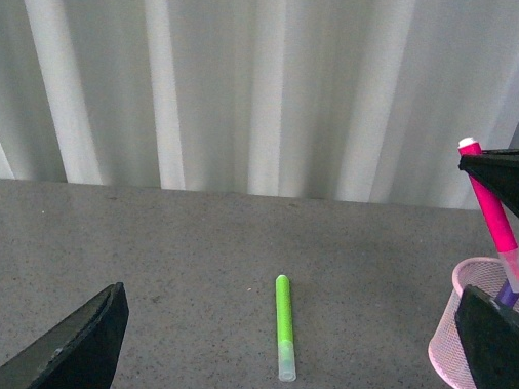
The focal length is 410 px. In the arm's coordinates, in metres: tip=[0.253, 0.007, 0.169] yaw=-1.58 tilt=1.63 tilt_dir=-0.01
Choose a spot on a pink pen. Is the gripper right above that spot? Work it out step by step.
Pink pen: pixel (505, 242)
Where the gripper would land: below the picture
Gap right in the picture ≈ 0.192 m
Gap up in the picture ≈ 0.192 m
Picture right, in the arm's axes = (cos(yaw), sin(yaw)) = (cos(-1.58), sin(-1.58)) = (-0.009, -1.000)
Picture up, in the arm's axes = (-sin(yaw), cos(yaw)) = (1.000, -0.009)
Move = gap right · picture right + gap up · picture up = 0.192 · (-0.009, -1.000) + 0.192 · (1.000, -0.009) = (0.190, -0.194) m
New position = tip + move = (0.253, 0.007) + (0.190, -0.194) = (0.443, -0.187) m
Length of the move = √(0.190² + (-0.194)²) = 0.272 m
Lined up (within 0.02 m)? 0.272 ≥ 0.02, so no
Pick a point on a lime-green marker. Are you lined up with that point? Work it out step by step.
Lime-green marker: pixel (284, 311)
Where the gripper would land: below the picture
Gap right in the picture ≈ 0.033 m
Gap up in the picture ≈ 0.262 m
Picture right, in the arm's axes = (cos(yaw), sin(yaw)) = (cos(-1.58), sin(-1.58)) = (-0.009, -1.000)
Picture up, in the arm's axes = (-sin(yaw), cos(yaw)) = (1.000, -0.009)
Move = gap right · picture right + gap up · picture up = 0.033 · (-0.009, -1.000) + 0.262 · (1.000, -0.009) = (0.262, -0.035) m
New position = tip + move = (0.253, 0.007) + (0.262, -0.035) = (0.515, -0.028) m
Length of the move = √(0.262² + (-0.035)²) = 0.264 m
Lined up (within 0.02 m)? 0.264 ≥ 0.02, so no
